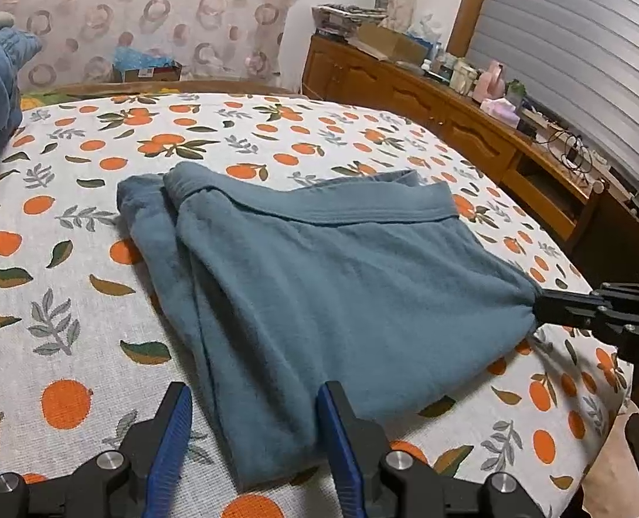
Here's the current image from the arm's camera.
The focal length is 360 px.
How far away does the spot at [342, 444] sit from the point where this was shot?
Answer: 8.0 cm
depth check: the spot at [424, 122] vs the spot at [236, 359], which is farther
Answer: the spot at [424, 122]
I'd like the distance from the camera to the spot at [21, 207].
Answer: 16.9 cm
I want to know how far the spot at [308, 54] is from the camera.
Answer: 215.4 cm
